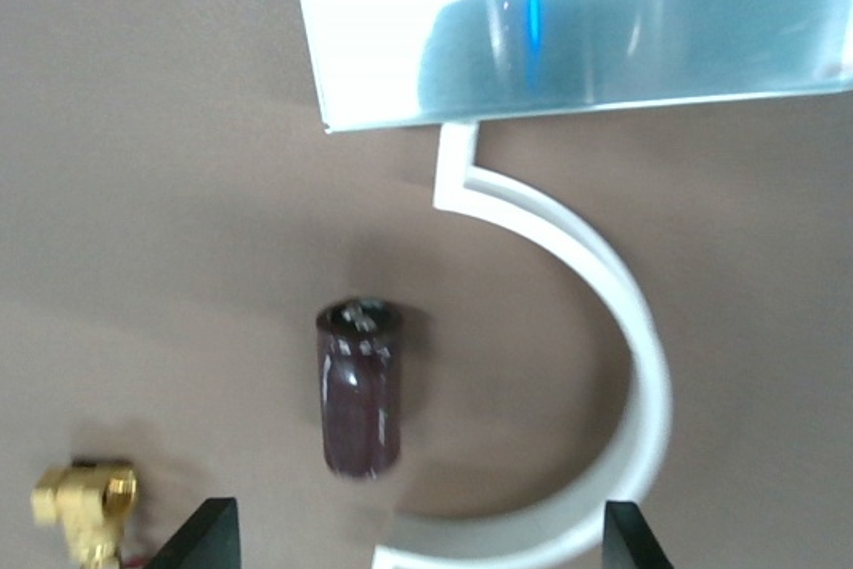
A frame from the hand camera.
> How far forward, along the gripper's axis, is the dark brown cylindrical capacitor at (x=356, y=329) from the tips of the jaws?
That'd be 5.1cm.
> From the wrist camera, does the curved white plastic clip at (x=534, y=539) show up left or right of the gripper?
From what I can see, right.
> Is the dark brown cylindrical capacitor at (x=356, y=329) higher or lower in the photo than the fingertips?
The dark brown cylindrical capacitor at (x=356, y=329) is higher in the photo.
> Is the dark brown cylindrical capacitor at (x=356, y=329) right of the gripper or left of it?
Confirmed: left.
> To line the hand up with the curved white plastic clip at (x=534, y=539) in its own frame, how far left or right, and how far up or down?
In the gripper's own frame, pointing the fingers straight at the curved white plastic clip at (x=534, y=539) calls for a shift of 4.0cm to the right and 3.9cm down.
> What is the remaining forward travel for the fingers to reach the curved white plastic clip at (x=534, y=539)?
I'd say 7.5cm.
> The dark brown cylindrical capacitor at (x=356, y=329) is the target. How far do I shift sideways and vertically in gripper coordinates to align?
Move the gripper 2.5cm to the left and 4.8cm up.
